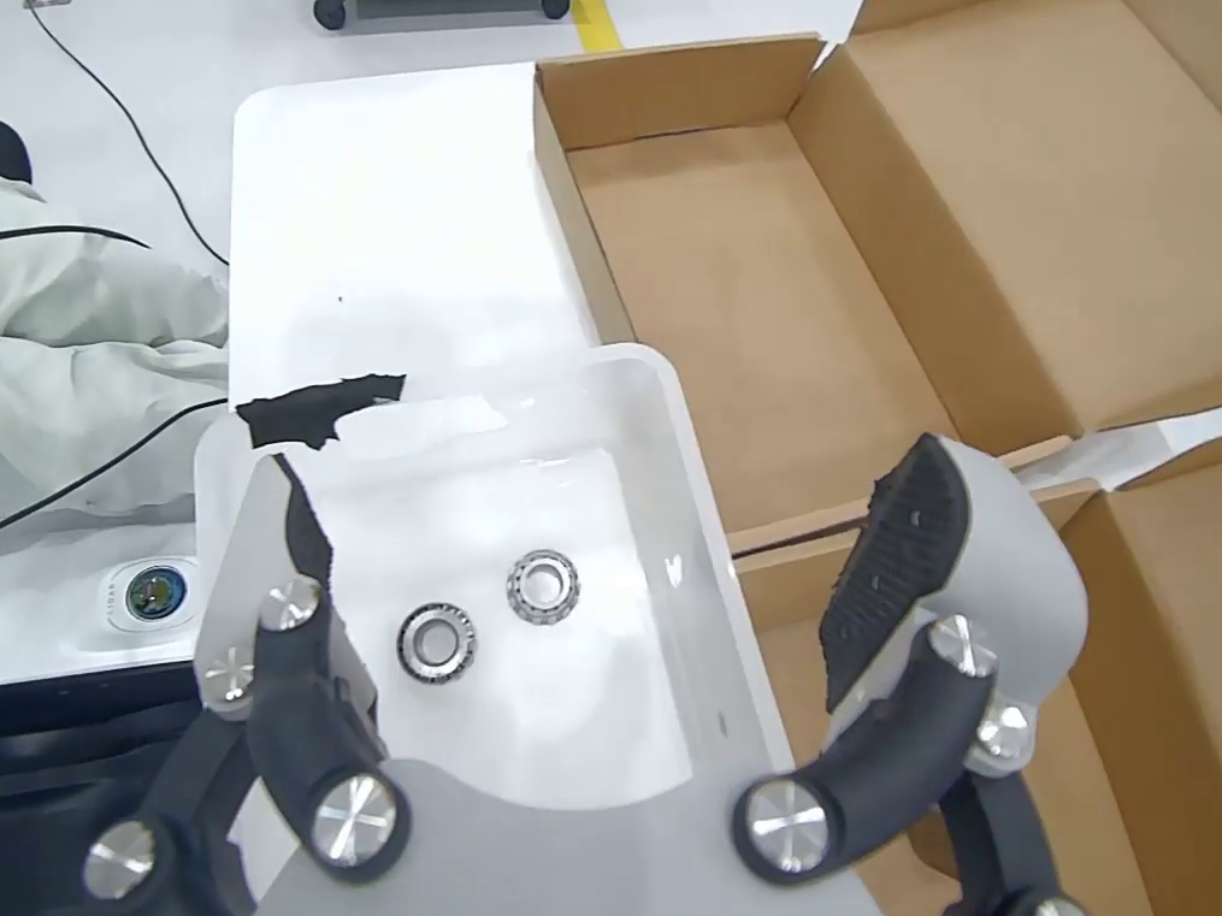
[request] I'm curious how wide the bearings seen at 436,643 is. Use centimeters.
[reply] 3.7 cm
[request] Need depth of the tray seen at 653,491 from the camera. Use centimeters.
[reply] 28.8 cm
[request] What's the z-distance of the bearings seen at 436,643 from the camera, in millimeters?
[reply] 282 mm
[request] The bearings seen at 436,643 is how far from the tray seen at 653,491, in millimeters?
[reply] 130 mm
